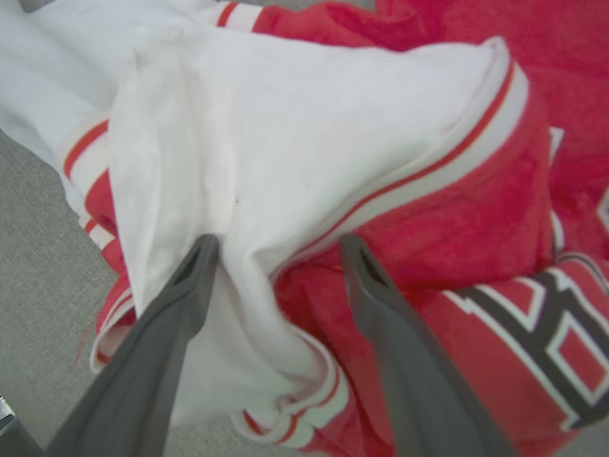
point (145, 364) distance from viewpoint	6.5 centimeters
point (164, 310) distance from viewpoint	7.9 centimeters
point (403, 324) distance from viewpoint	7.7 centimeters
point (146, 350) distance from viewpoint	6.8 centimeters
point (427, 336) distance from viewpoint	7.4 centimeters
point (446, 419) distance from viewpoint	6.0 centimeters
